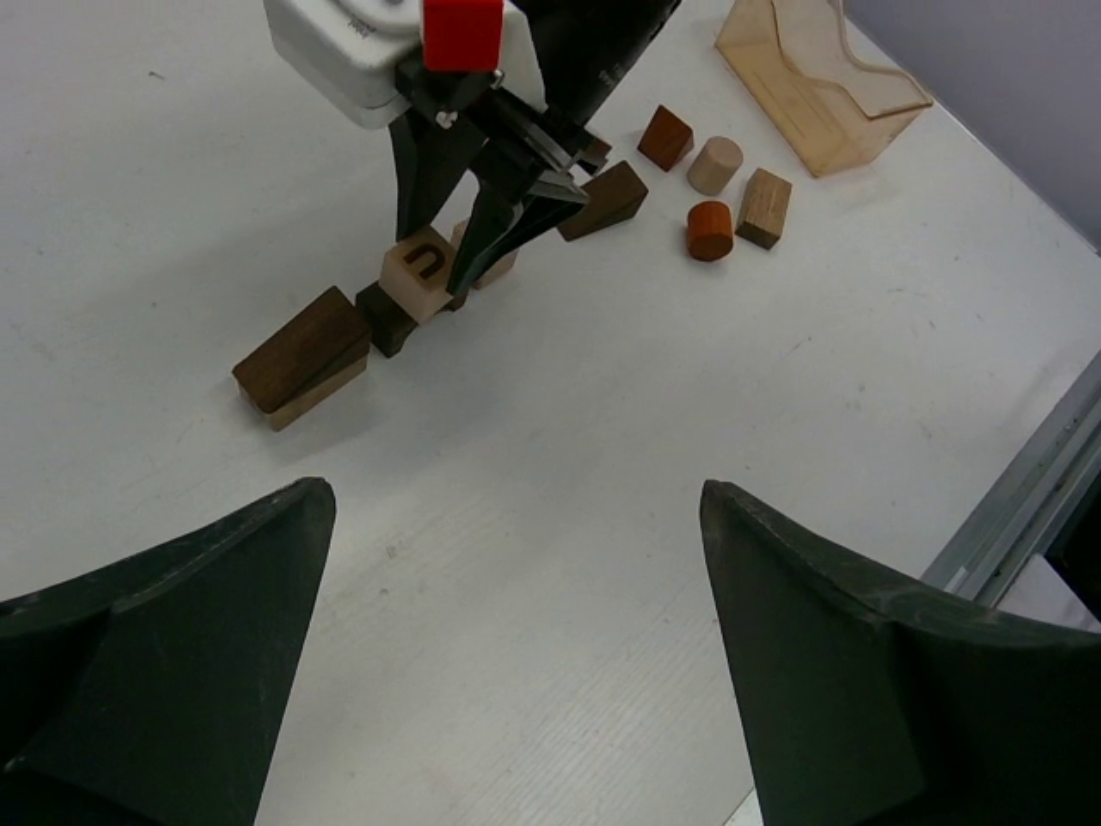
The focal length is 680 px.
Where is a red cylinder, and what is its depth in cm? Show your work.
Location: (707, 228)
Edge pixels: (709, 200), (709, 262)
Size in the image = 262 - 200 = 62 px
True size ≈ 4.1 cm
Distance from the camera = focal length × true size / size in the image = 680 × 4.1 / 62 = 45.0 cm
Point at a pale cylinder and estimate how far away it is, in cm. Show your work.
Location: (714, 164)
Edge pixels: (697, 189), (732, 141)
Size in the image = √((732 - 697)² + (189 - 141)²) = 59 px
True size ≈ 4.0 cm
Distance from the camera = focal length × true size / size in the image = 680 × 4.0 / 59 = 46.1 cm
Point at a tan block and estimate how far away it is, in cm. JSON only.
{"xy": [764, 207], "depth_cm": 48.4}
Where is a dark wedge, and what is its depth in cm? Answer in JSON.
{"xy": [606, 198], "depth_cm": 44.5}
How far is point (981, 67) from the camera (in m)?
0.647
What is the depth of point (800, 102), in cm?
52.2
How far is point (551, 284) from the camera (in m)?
0.427
